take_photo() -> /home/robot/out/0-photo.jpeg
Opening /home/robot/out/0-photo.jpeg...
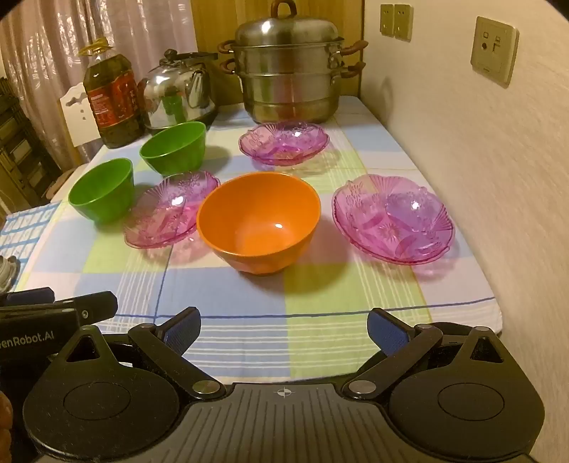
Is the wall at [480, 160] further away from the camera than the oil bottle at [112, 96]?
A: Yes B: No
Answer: B
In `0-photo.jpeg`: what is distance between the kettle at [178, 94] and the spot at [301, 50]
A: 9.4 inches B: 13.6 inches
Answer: B
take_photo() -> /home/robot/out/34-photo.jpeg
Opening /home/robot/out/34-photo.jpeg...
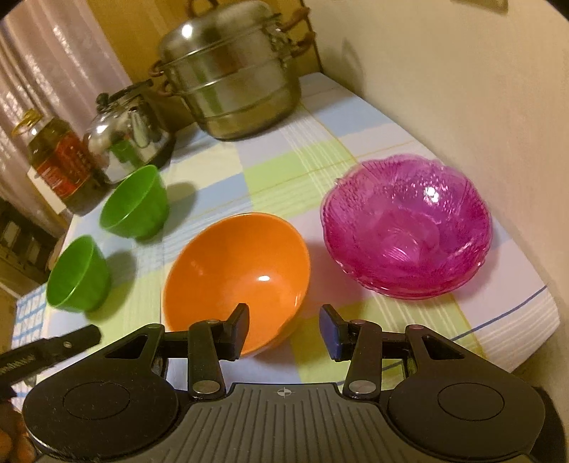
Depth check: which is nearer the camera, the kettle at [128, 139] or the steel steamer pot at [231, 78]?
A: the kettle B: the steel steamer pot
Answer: B
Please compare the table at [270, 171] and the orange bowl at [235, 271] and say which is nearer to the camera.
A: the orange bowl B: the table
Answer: A
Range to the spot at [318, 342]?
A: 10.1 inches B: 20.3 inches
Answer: A
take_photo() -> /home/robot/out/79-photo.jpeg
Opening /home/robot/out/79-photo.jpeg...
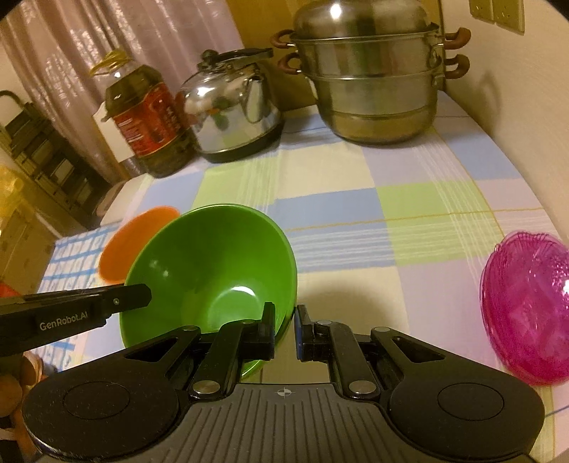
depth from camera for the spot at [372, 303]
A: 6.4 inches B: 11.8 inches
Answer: B
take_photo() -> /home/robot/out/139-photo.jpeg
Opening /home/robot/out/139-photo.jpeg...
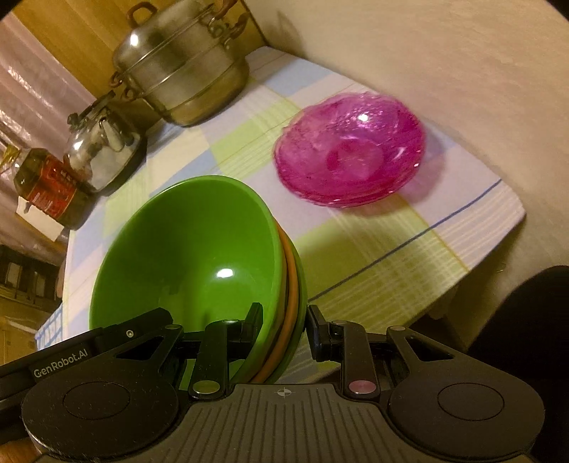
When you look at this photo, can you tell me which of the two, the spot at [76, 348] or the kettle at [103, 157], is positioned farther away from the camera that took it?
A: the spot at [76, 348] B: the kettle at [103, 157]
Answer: B
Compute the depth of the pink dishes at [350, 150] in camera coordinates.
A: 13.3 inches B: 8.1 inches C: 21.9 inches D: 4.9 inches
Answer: A
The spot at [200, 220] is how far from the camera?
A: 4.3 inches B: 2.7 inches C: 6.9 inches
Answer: C
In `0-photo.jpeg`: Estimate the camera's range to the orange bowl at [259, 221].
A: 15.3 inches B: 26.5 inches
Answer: A
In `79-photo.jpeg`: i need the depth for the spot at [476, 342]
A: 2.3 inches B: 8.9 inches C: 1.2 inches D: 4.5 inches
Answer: B
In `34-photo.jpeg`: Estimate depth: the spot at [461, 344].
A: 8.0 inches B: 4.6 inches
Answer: A
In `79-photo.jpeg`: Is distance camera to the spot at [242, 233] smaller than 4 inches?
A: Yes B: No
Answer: B
